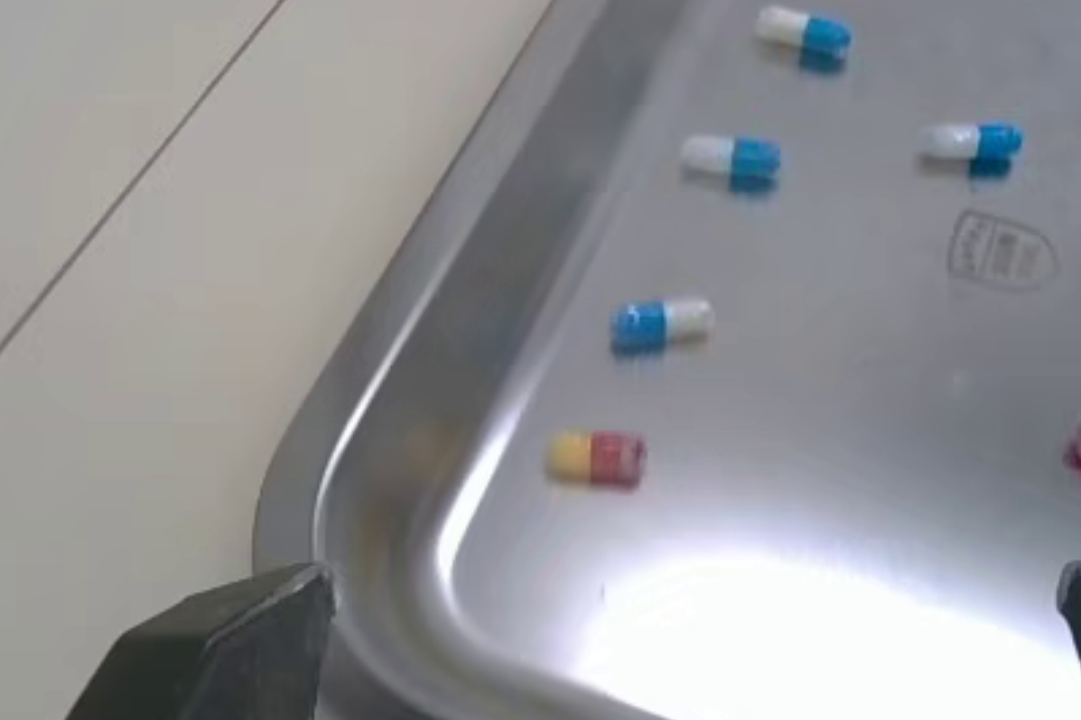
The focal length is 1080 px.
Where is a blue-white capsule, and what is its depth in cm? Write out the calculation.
Location: (819, 36)
Edges: (756, 21), (848, 45)
Span in pixels = √((848 − 756)² + (45 − 21)²) = 95 px
Real span ≈ 2.5 cm
Depth = focal length × real span / span in pixels = 1080 × 2.5 / 95 = 28.4 cm
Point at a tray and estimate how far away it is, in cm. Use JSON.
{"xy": [778, 672], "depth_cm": 19.4}
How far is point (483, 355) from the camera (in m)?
0.226
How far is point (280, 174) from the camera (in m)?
0.261
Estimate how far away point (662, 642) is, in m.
0.197
